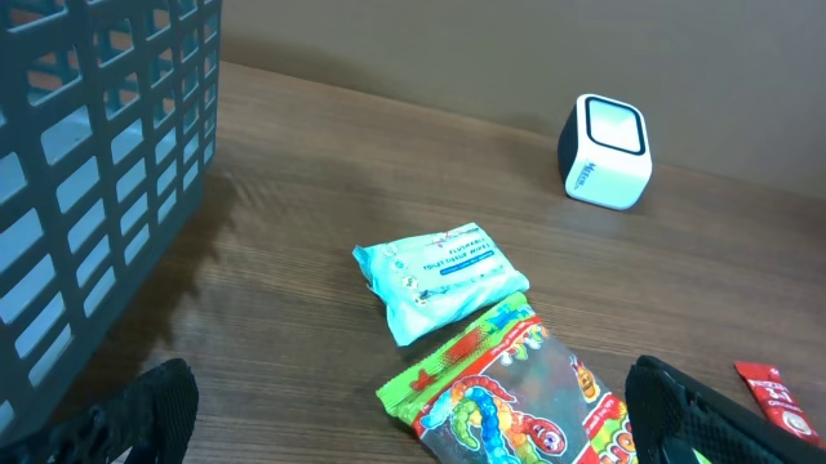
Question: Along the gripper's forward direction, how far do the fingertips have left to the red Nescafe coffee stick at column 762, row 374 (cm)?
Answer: ~18.0 centimetres

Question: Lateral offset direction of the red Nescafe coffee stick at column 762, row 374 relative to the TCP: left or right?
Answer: right

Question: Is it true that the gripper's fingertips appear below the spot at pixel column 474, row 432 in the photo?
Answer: no

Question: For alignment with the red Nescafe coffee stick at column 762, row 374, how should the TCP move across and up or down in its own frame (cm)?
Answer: right: 28.1 centimetres, down: 17.8 centimetres

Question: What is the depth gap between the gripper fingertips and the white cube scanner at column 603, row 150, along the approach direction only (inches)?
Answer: ~15.1 inches

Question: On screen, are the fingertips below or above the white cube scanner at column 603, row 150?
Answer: below

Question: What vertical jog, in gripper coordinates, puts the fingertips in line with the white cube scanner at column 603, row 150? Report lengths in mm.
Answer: down: 48 millimetres

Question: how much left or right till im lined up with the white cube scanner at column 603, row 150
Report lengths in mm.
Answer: right: 209 millimetres

